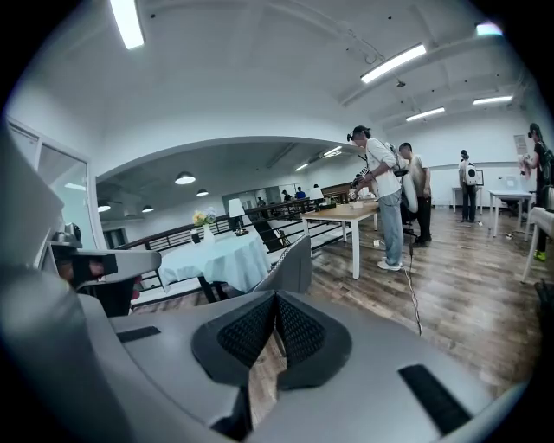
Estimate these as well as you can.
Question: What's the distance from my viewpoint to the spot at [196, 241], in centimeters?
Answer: It's about 139.3 cm away.

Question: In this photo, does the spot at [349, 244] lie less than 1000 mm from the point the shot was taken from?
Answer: no

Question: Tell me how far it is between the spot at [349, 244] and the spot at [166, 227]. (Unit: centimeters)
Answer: About 657.9 cm, straight-line.

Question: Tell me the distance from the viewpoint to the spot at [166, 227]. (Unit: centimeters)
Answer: Estimated at 469.5 cm.

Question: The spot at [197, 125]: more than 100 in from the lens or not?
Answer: no

